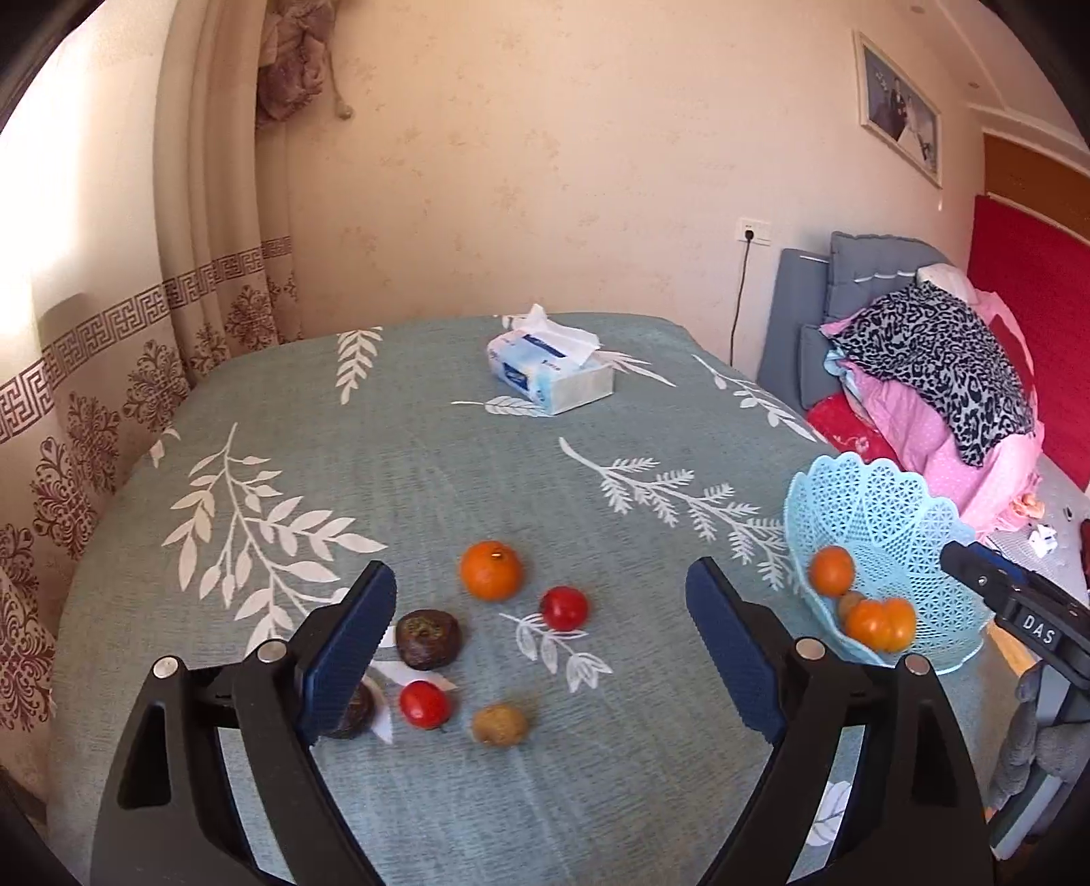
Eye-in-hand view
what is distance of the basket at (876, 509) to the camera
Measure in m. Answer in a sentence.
The basket at (876, 509) lies at roughly 0.294 m from the camera.
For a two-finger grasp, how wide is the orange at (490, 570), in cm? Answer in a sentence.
Edge to edge, the orange at (490, 570) spans 3.8 cm.
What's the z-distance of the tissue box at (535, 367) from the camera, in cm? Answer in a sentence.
The tissue box at (535, 367) sits 43.6 cm from the camera.
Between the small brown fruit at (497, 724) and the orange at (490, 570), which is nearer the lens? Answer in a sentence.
Of the orange at (490, 570) and the small brown fruit at (497, 724), the lower depth value goes to the small brown fruit.
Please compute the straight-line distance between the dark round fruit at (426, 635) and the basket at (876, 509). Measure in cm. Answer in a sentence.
The dark round fruit at (426, 635) and the basket at (876, 509) are 38.7 cm apart.
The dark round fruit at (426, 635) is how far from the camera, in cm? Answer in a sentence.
Along the camera's viewing axis, the dark round fruit at (426, 635) is 21.5 cm out.
